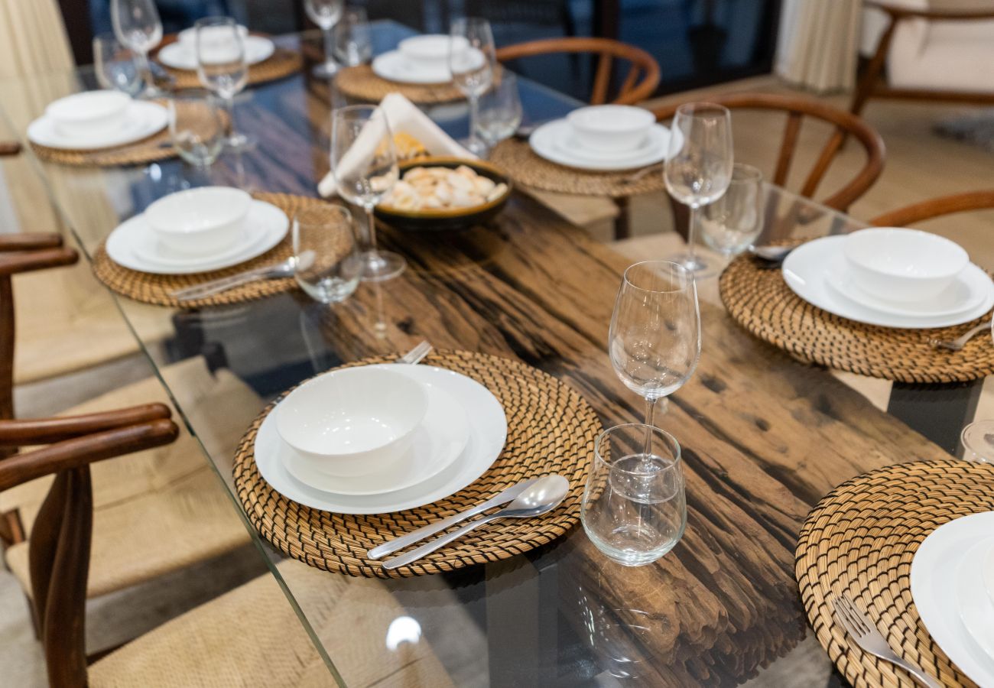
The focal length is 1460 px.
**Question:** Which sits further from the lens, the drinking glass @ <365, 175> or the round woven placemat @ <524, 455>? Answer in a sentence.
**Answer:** Measured from the camera, the farther of the round woven placemat @ <524, 455> and the drinking glass @ <365, 175> is the drinking glass.

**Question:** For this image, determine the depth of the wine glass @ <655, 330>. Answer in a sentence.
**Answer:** The wine glass @ <655, 330> sits 1.37 metres from the camera.

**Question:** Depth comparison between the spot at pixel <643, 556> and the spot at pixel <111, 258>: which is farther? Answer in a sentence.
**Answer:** Out of the spot at pixel <643, 556> and the spot at pixel <111, 258>, the one further from the camera is the spot at pixel <111, 258>.

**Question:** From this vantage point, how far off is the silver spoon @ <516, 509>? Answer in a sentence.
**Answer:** The silver spoon @ <516, 509> has a depth from the camera of 1.39 metres.

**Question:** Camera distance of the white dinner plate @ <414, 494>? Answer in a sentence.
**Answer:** The white dinner plate @ <414, 494> lies at roughly 1.41 metres from the camera.

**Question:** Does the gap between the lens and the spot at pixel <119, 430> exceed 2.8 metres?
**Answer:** no

